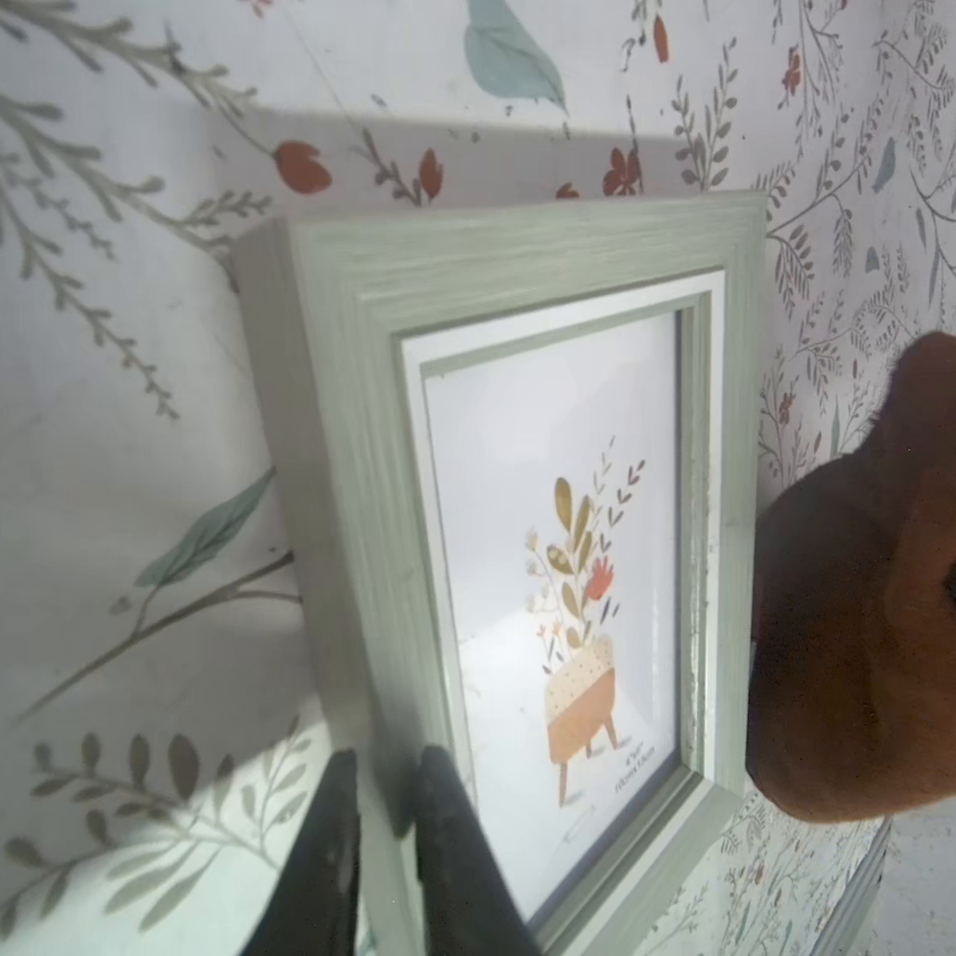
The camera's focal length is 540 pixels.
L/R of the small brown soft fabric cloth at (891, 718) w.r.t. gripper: Right
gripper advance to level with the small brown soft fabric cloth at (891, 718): 6 cm
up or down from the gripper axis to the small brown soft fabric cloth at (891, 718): Down
